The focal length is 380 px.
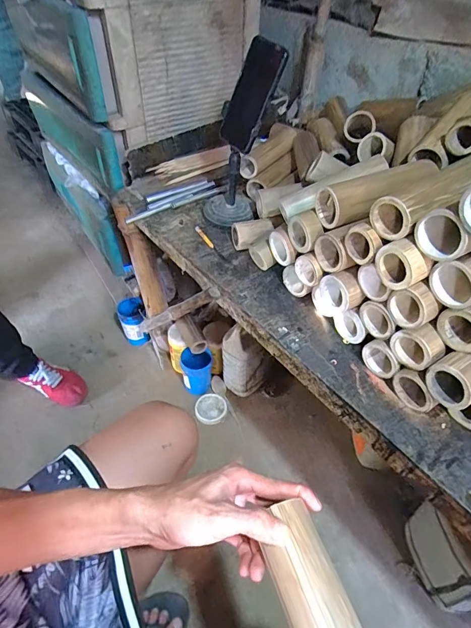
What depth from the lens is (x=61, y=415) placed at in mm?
1114

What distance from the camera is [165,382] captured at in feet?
3.75

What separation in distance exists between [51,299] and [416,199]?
1344 millimetres

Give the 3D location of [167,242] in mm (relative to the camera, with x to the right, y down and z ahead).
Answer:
(-134, -141, 757)

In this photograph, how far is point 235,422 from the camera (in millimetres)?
1075

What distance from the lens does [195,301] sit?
2.291ft

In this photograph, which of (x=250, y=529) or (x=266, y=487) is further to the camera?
(x=266, y=487)

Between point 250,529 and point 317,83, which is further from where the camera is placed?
point 317,83

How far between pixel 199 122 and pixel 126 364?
0.72 metres

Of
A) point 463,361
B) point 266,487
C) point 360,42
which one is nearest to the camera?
point 266,487

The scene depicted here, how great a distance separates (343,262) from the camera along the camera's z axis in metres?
0.52

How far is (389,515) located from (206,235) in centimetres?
75.7

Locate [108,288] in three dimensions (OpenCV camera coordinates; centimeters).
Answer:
(-48.5, -9.9, 146.6)

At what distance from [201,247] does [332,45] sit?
0.74m

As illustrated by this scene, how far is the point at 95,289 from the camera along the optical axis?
1466 millimetres

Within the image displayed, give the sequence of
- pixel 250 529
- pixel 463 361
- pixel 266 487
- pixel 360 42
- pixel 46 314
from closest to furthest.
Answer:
pixel 250 529 → pixel 266 487 → pixel 463 361 → pixel 360 42 → pixel 46 314

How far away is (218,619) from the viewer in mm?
760

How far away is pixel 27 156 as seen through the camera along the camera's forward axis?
229.5 centimetres

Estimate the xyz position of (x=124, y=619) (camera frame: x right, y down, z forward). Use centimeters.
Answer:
(-12.6, 34.9, 43.9)

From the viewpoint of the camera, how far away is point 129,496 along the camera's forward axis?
33.8cm

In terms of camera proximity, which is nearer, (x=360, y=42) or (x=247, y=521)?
(x=247, y=521)

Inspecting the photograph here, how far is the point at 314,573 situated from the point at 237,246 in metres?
0.53

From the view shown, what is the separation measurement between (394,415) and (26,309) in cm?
132.4
